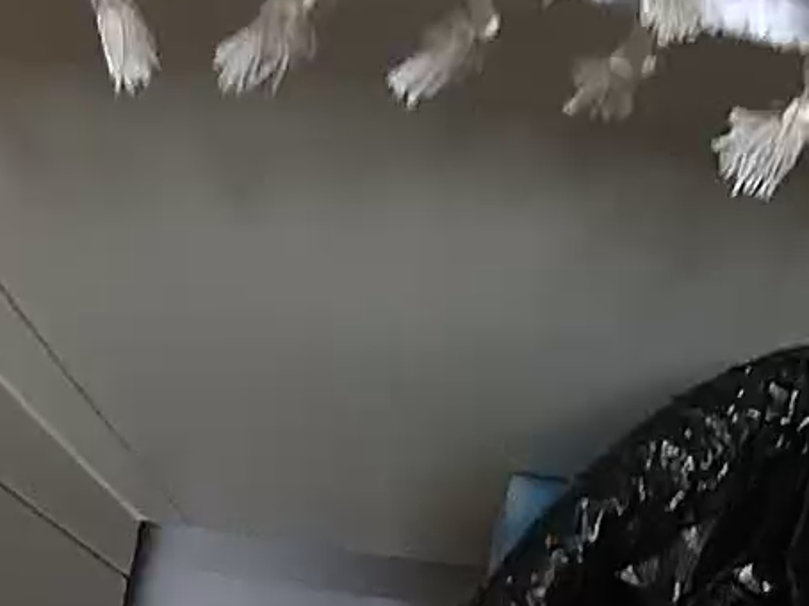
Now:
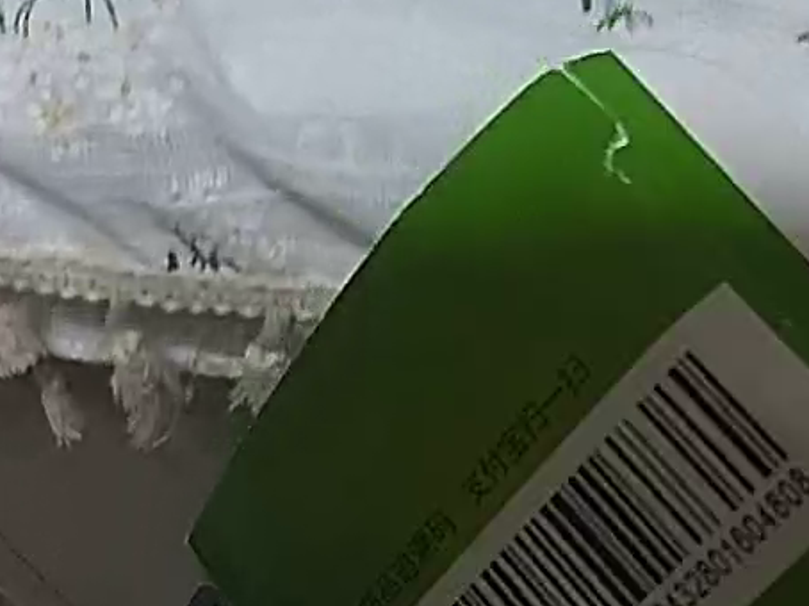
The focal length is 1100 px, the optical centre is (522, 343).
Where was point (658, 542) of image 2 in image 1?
moved
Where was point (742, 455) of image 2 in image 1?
moved
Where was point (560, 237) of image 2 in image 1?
moved
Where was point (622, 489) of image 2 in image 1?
moved
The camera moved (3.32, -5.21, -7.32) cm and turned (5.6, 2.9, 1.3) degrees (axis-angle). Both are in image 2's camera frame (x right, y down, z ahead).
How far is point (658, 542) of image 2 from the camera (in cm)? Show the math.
Match in image 1: it moved, so can't triangulate
Depth by eye: about 6.7 cm
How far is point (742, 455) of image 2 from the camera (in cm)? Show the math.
Match in image 1: it moved, so can't triangulate
Depth by eye: about 6.3 cm
